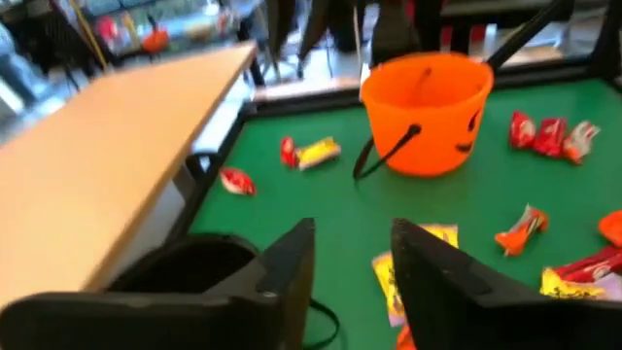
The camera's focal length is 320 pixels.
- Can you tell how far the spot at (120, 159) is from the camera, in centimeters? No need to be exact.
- About 72 centimeters.
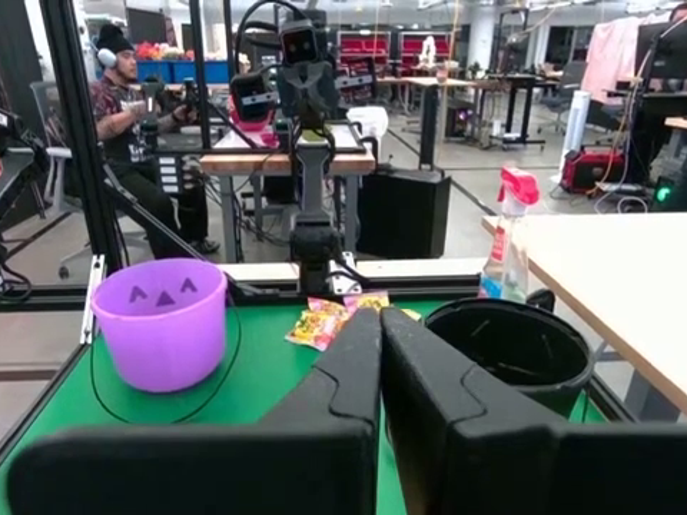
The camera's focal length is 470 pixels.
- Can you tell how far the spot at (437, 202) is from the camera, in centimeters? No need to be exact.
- About 290 centimeters.
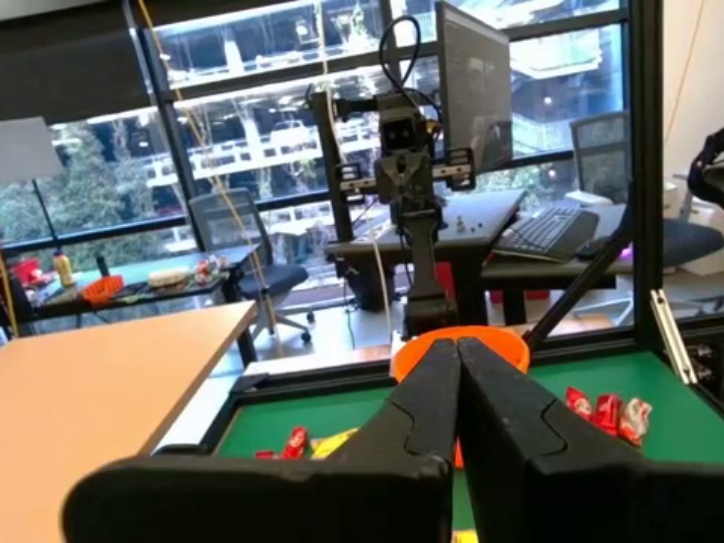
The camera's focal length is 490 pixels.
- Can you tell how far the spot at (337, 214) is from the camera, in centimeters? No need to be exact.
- About 134 centimeters.
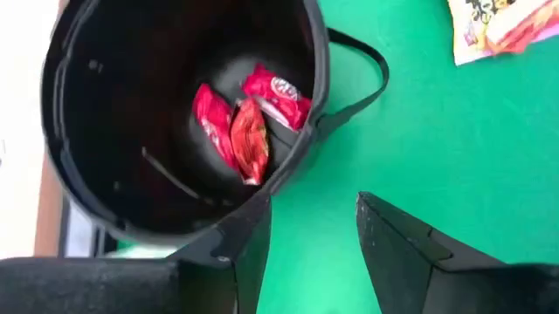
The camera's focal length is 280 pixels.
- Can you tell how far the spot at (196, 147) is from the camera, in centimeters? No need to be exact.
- About 27 centimeters.
